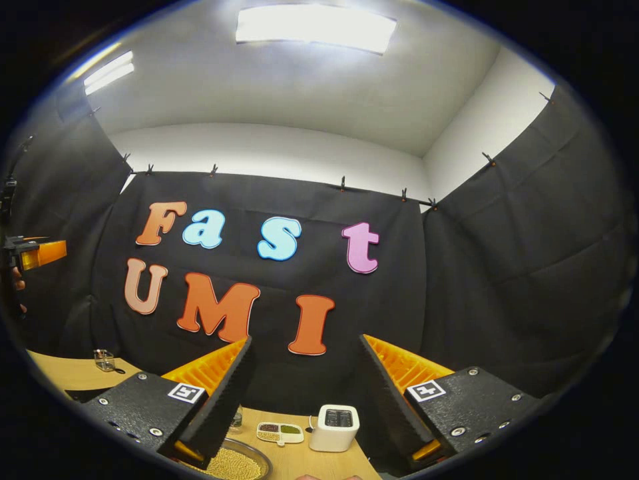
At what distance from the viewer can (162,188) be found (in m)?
0.91

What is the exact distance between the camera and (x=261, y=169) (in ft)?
6.30

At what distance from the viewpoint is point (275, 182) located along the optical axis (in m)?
1.01

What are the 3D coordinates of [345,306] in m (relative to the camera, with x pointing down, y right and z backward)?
(0.298, 0.108, -0.807)

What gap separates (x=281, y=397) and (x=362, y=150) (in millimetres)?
2522

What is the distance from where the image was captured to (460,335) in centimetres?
57.5

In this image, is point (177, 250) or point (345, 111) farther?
point (345, 111)

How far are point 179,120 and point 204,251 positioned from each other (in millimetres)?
2607

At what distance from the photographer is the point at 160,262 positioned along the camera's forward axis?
2.458 feet

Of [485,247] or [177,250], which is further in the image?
[177,250]

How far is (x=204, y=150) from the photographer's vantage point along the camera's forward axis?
1.92 meters

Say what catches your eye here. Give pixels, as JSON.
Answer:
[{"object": "round metal-rimmed vessel", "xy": [235, 461]}, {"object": "small divided dish", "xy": [279, 432]}, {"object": "white toaster", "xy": [334, 426]}, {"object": "wooden table", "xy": [284, 460]}, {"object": "small glass jar", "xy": [104, 361]}]

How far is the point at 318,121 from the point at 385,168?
0.97m

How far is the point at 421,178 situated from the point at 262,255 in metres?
2.08

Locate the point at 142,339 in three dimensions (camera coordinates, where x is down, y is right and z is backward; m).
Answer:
(0.503, -0.782, -0.597)

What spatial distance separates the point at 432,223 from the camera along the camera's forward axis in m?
0.97

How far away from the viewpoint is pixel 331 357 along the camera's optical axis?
71.9 cm

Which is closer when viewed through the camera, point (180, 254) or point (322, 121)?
point (180, 254)
